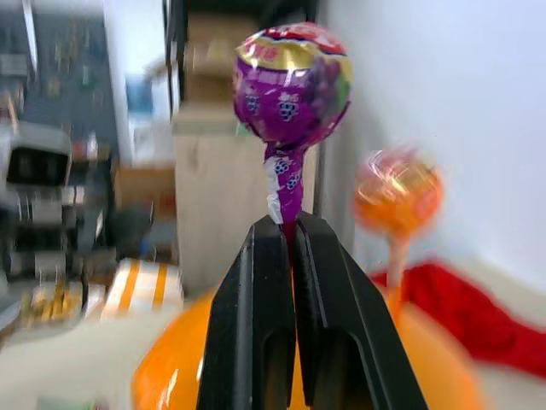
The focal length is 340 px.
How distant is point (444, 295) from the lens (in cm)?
45.9

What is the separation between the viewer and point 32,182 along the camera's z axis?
230 mm

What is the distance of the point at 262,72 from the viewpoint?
8.1cm

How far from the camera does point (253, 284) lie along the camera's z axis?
0.210 ft

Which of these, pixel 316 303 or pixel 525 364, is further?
pixel 525 364

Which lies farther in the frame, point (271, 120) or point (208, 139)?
point (208, 139)

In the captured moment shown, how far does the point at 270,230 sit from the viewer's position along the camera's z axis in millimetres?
82

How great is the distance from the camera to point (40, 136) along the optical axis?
22.8 centimetres

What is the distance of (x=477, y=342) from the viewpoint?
1.416 feet

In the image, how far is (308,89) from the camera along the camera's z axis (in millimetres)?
80

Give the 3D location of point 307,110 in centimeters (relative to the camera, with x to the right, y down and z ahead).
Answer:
(0.9, -2.2, 8.0)

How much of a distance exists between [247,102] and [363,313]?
5.5 centimetres

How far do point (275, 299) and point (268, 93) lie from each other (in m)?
0.048

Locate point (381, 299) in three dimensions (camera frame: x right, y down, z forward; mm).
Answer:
(22, 18, 64)

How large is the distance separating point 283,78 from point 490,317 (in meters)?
0.502

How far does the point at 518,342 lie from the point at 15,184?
0.567 metres

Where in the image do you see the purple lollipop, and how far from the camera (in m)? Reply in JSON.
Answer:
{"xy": [292, 80], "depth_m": 0.079}

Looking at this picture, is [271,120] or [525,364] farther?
[525,364]
